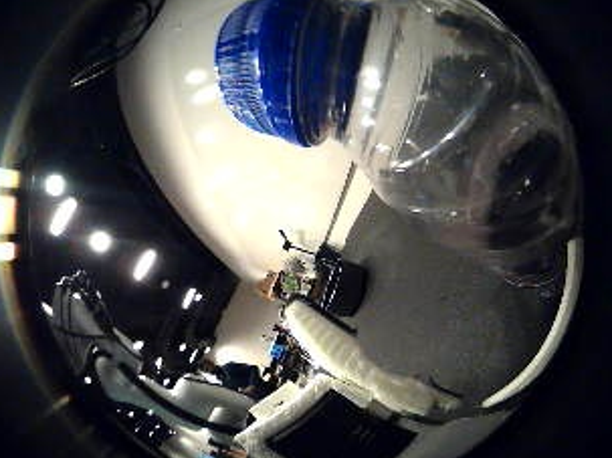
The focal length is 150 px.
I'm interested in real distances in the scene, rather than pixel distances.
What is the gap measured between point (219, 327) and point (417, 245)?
714.3 cm

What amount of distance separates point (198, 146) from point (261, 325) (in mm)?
6085

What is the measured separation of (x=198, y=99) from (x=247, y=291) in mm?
6496

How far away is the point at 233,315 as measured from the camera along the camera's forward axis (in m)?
5.287

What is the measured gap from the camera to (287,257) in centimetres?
215.6

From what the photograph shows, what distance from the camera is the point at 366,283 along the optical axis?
1.413ft

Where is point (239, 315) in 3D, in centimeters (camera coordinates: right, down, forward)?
(-262.5, 345.7, 532.2)

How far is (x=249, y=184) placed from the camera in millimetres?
1213

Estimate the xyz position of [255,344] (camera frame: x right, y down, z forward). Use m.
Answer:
(-1.876, 4.308, 4.756)

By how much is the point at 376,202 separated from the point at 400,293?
0.486 m

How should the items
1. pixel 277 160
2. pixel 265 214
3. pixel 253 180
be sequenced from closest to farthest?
pixel 277 160
pixel 253 180
pixel 265 214

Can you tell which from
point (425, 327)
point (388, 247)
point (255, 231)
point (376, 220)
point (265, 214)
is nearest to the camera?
point (425, 327)

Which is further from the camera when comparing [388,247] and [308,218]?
[308,218]

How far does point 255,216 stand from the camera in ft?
5.263

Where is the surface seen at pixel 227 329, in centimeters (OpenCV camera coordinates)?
(-306.9, 398.4, 495.2)

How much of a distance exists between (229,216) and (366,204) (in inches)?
66.22

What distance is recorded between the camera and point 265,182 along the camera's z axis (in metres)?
1.126

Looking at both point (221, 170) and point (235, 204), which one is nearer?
point (221, 170)

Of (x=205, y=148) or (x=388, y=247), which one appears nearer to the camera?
(x=388, y=247)

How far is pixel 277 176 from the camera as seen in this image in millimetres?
1029

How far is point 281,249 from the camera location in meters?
2.015

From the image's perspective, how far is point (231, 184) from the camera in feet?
4.284

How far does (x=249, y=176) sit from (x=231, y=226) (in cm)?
120.1
